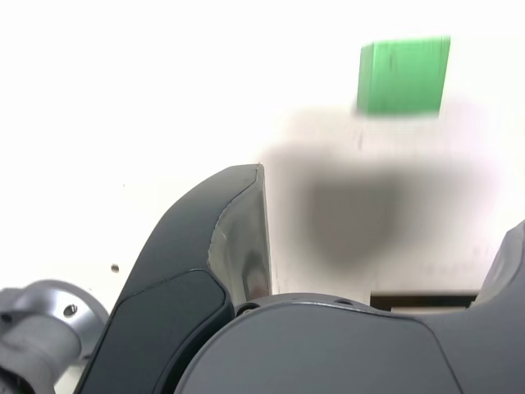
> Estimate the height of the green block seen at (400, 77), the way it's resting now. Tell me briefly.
It stands 1.6 in high.
